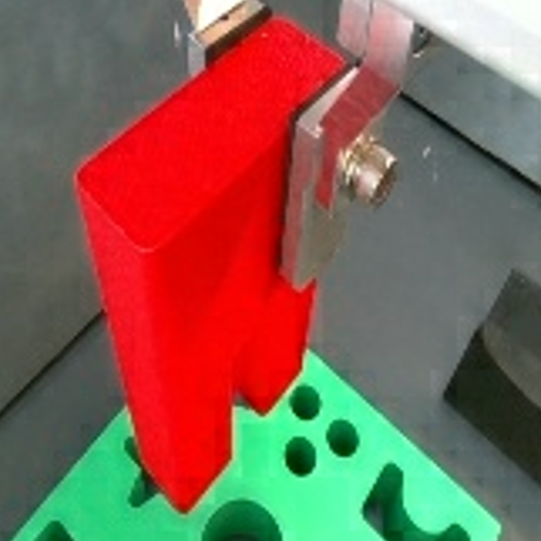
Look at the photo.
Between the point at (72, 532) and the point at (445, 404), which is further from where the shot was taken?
the point at (445, 404)

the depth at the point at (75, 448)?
39 centimetres

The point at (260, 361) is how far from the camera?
18 centimetres

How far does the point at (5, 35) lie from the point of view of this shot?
65 centimetres

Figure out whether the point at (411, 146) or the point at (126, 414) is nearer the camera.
the point at (126, 414)

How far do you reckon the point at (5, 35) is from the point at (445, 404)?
60 centimetres

